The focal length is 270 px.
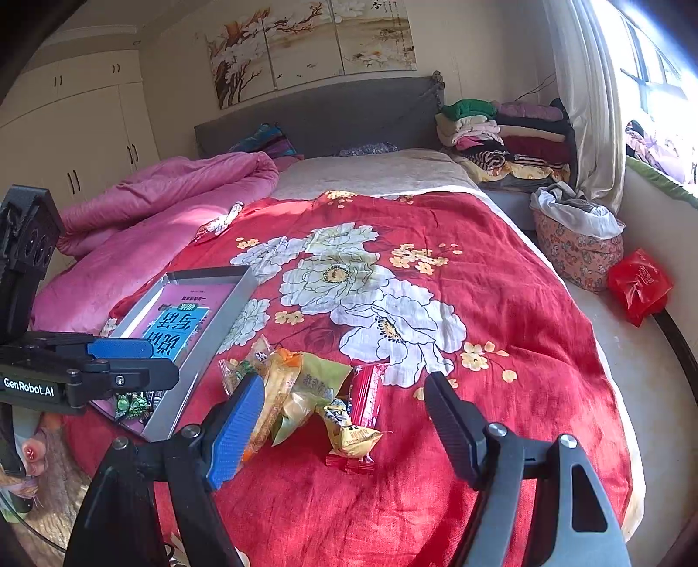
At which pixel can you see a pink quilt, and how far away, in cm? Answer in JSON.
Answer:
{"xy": [166, 205], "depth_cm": 72.2}

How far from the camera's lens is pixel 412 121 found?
5.181 ft

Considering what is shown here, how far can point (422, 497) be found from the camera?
5.75 inches

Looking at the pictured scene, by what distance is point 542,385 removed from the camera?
194mm

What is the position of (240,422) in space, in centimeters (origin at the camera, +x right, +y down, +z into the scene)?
(-4.0, 4.4, 8.8)

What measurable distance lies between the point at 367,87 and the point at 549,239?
1.620 meters

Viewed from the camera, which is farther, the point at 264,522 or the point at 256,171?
the point at 256,171

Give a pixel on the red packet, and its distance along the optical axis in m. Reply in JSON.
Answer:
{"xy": [367, 393], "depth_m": 0.212}

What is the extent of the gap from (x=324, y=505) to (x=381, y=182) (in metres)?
0.921

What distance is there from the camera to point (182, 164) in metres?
0.817

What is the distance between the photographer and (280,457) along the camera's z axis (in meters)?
0.194

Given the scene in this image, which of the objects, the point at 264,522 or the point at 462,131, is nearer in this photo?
the point at 264,522

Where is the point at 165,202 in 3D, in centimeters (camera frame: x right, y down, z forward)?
(-61.6, -35.3, 71.6)

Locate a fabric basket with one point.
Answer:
(576, 249)

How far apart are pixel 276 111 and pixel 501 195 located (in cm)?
177.0

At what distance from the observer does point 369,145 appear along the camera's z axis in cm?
166.6

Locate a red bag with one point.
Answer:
(637,284)

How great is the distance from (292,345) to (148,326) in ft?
0.961

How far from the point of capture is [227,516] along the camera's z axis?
0.150 meters

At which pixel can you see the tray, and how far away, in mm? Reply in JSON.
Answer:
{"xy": [210, 349], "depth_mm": 302}

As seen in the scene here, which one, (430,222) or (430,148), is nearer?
(430,222)

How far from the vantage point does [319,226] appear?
1.864ft

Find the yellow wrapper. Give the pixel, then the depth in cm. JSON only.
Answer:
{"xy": [349, 430], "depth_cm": 15.2}
